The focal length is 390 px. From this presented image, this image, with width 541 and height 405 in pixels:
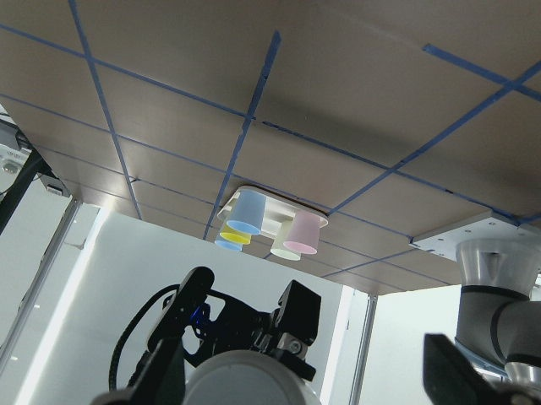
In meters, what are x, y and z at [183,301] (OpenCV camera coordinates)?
(-0.080, 0.090, 0.355)

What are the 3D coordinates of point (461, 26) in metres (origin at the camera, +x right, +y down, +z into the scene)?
(0.172, -0.160, 0.355)

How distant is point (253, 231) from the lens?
2.826ft

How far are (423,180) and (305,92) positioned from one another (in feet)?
0.85

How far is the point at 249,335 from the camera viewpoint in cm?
33.6

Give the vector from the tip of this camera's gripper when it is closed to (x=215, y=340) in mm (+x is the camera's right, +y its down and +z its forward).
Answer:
(-61, 63, 184)

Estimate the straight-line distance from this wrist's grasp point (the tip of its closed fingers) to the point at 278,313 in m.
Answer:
0.16

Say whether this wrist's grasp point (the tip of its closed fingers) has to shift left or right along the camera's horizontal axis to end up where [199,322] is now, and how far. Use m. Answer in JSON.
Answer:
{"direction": "left", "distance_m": 0.077}

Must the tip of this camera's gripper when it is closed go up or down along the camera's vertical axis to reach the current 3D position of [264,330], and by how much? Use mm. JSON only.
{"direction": "down", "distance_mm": 43}

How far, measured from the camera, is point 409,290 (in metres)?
1.33

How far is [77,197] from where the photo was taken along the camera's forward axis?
1376mm

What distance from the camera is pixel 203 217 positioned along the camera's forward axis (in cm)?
116.9

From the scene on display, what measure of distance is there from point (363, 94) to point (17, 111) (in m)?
0.72

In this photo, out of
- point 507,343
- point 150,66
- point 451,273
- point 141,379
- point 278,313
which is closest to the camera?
point 141,379

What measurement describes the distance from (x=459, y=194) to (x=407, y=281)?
646 millimetres

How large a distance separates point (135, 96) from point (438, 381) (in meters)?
0.61

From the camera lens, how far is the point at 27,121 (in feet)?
2.75

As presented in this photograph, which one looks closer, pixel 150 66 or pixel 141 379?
pixel 141 379

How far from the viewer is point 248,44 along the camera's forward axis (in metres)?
0.45

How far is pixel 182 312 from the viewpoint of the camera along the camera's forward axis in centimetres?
35.2

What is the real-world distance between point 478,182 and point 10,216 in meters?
1.22

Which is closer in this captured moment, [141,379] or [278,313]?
[141,379]

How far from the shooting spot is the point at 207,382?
20.2 centimetres

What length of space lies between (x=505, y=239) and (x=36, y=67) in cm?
85.4

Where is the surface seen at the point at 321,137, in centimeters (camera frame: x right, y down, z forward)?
(7.4, -9.7, 59.1)

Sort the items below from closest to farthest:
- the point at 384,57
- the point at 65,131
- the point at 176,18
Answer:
the point at 384,57
the point at 176,18
the point at 65,131

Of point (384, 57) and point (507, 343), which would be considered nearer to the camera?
point (384, 57)
